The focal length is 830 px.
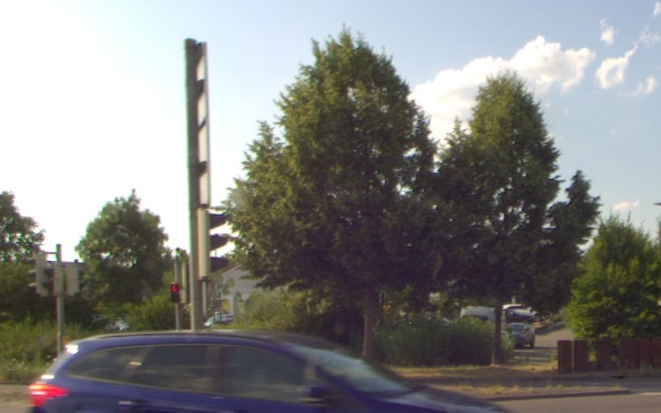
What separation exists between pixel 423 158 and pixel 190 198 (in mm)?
11566

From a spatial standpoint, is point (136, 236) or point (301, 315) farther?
point (136, 236)

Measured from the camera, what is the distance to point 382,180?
94.4 feet

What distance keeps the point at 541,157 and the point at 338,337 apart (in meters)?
11.4

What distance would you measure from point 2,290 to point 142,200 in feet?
49.8

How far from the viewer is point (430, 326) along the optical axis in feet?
107

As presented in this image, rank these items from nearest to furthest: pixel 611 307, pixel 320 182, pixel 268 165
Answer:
pixel 320 182, pixel 268 165, pixel 611 307

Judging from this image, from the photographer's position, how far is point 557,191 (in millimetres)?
26801

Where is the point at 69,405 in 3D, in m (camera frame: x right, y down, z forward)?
(-2.20, 1.63, 7.16)

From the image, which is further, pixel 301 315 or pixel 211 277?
pixel 301 315

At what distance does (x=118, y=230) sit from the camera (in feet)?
155

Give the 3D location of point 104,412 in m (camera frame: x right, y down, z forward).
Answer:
(-1.88, 1.66, 7.03)

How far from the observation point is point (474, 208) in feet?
82.6

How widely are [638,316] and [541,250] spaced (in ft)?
36.1

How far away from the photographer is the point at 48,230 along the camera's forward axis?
54308 mm

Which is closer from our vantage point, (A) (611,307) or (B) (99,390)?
(B) (99,390)

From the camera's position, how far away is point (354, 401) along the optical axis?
6.41 meters

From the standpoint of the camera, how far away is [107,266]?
4628 centimetres

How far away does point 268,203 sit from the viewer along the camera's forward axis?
2531cm

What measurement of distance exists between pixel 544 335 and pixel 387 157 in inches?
1901

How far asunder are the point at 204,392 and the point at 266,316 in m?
27.8

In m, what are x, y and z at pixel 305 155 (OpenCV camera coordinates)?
(-0.64, -1.29, 23.20)

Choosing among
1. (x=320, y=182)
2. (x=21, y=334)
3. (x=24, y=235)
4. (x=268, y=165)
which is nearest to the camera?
(x=320, y=182)
